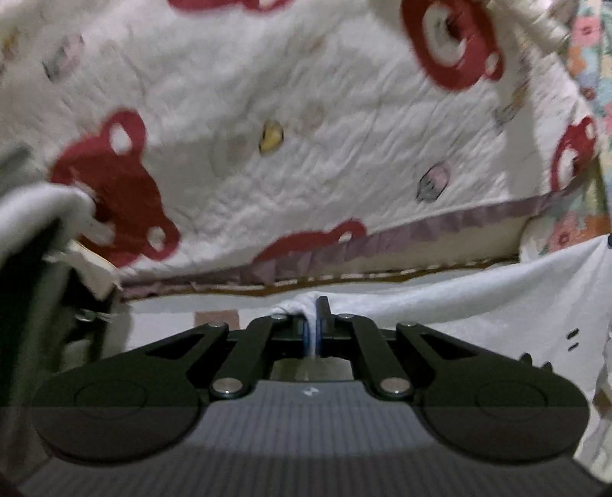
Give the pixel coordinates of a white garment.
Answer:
(477, 306)

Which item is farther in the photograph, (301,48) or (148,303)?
(148,303)

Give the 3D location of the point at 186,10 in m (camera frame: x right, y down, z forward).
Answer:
(-0.161, -0.300, 0.261)

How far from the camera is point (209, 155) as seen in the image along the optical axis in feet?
1.161

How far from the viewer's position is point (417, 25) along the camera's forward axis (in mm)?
323

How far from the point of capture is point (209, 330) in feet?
0.291

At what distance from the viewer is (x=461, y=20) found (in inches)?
12.76

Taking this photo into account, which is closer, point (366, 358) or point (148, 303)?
point (366, 358)

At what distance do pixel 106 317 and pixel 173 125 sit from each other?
0.266 m

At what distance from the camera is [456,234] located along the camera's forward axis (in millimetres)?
528

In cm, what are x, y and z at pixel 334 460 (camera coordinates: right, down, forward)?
(0.5, 3.9, 3.9)

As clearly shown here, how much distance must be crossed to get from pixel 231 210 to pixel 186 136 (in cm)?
12.6

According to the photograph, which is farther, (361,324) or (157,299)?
(157,299)

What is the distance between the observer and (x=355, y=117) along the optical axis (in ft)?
1.225

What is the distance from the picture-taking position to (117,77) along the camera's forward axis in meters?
0.271

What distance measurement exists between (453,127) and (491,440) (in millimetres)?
481

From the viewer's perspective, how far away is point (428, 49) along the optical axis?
342 millimetres

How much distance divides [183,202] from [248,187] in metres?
0.098
